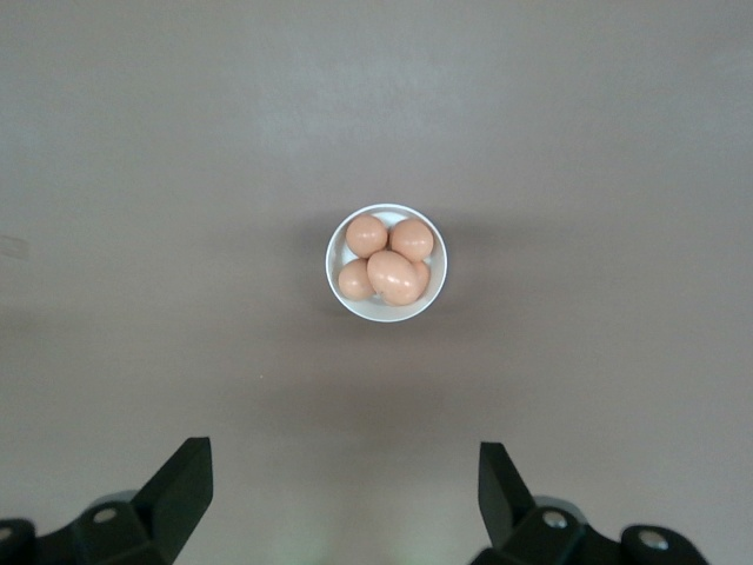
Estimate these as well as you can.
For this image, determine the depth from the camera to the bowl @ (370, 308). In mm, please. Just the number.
460
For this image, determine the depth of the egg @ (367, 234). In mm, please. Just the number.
427
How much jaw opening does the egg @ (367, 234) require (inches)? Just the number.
1.5
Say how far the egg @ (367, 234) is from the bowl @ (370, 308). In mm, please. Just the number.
78
